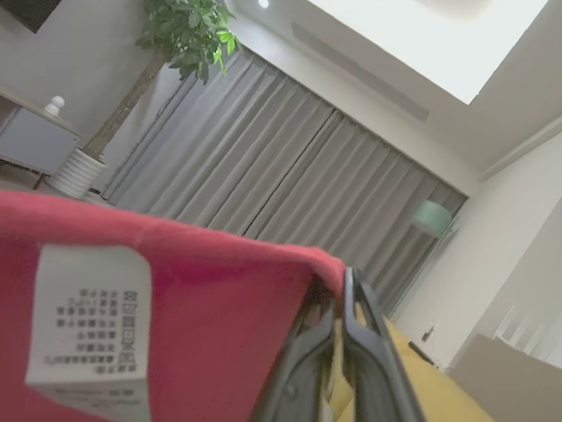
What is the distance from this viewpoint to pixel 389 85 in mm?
3269

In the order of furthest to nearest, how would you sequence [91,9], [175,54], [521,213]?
[175,54], [91,9], [521,213]

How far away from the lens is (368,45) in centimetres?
304.9

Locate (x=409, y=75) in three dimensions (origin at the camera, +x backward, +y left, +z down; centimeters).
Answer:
(-297.3, -103.0, -108.7)

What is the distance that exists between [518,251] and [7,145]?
9.295 ft

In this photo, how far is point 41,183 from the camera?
2.85 metres

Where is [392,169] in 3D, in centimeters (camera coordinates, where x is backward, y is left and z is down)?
(-347.5, -105.6, -39.9)

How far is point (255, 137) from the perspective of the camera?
3.73 meters

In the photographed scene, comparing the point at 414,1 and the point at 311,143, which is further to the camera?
the point at 311,143

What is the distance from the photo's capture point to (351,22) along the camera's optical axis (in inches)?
114.26

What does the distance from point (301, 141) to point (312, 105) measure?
0.37m

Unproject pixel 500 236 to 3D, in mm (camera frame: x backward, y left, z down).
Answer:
(-1839, -1171, 131)

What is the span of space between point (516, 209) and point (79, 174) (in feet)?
10.07

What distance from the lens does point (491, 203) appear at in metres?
2.42

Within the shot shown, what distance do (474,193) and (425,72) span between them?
120.1 cm

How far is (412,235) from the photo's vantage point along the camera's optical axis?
334.0 centimetres

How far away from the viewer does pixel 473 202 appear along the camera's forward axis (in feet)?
9.81

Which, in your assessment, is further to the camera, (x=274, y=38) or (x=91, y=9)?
(x=274, y=38)

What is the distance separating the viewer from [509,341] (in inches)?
51.56

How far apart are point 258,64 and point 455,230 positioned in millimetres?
2473

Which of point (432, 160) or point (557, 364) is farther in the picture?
point (432, 160)

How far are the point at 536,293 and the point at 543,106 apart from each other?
4.551ft

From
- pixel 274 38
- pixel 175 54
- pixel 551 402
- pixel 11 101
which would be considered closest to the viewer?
pixel 551 402
